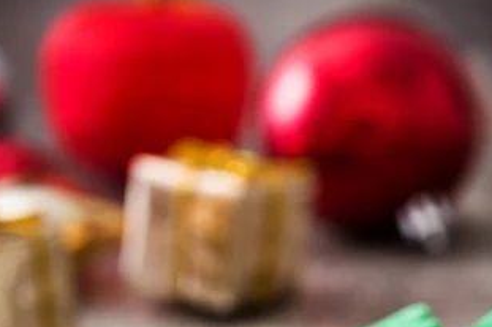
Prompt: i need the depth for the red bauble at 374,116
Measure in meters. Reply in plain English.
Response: The red bauble at 374,116 is at a depth of 0.672 m.

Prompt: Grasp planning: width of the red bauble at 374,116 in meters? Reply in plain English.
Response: Width-wise, the red bauble at 374,116 comes in at 0.066 m.

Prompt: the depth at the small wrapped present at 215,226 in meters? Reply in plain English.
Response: The range from the camera to the small wrapped present at 215,226 is 0.623 m.

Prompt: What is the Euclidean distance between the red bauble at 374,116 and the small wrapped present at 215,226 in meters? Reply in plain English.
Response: The distance from the red bauble at 374,116 to the small wrapped present at 215,226 is 0.079 m.

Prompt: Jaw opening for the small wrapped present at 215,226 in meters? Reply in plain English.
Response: Edge to edge, the small wrapped present at 215,226 spans 0.049 m.

